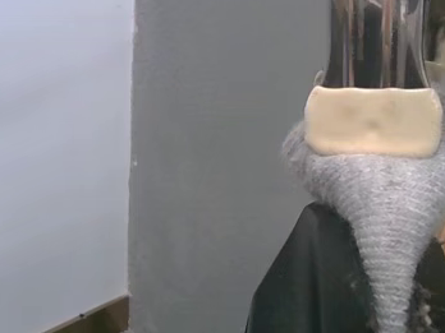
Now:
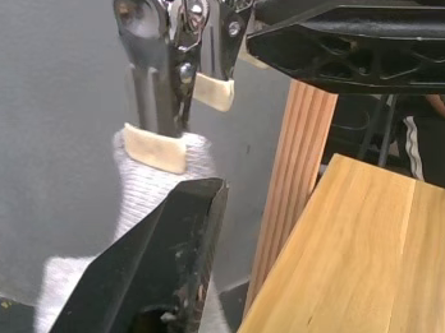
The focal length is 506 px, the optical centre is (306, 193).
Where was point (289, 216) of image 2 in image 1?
hidden
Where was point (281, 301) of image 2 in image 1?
out of view
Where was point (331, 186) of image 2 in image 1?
out of view
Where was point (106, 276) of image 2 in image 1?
on the gripper
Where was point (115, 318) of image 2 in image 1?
on the gripper
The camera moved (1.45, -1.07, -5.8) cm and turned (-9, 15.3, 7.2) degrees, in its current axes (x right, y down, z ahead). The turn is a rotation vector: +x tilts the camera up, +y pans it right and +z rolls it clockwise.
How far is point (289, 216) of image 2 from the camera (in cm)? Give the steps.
In image 1: hidden, so can't triangulate
Depth ≈ 51.4 cm
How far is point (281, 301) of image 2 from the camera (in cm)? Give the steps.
In image 1: out of view, so can't triangulate
Depth ≈ 38.9 cm
